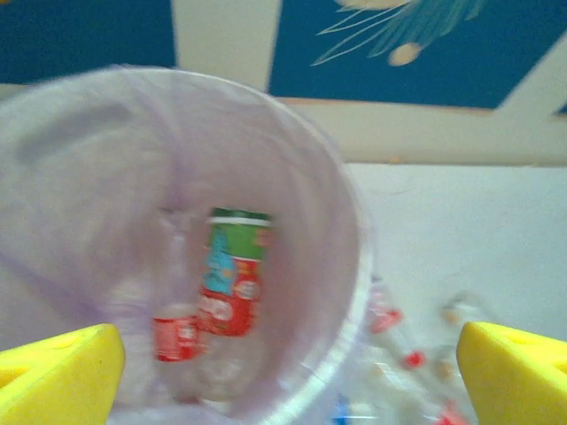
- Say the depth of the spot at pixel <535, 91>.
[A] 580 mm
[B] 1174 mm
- A
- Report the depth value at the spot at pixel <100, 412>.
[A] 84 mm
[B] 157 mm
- A
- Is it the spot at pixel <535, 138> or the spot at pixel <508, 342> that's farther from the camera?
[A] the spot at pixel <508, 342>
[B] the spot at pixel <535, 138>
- B
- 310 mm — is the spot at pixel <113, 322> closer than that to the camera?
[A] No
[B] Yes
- A
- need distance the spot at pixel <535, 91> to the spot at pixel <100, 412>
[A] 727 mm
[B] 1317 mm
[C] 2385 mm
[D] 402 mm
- A
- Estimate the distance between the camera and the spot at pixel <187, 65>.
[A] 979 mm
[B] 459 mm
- B
